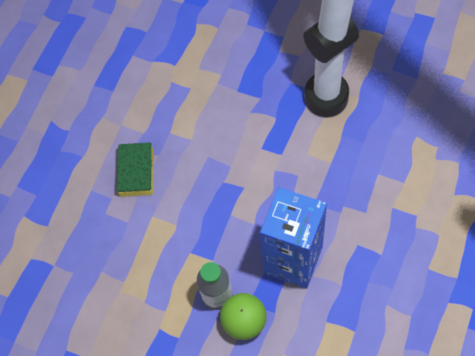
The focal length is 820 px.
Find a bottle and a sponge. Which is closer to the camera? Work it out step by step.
Bottle: at (214, 285), depth ≈ 123.1 cm
Sponge: at (135, 169), depth ≈ 140.7 cm
Comparison: 123.1 < 140.7
Closer to the camera: bottle
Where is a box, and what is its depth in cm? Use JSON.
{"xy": [292, 236], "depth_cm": 116.2}
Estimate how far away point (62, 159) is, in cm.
145.4
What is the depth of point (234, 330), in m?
1.254
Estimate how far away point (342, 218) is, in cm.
137.5
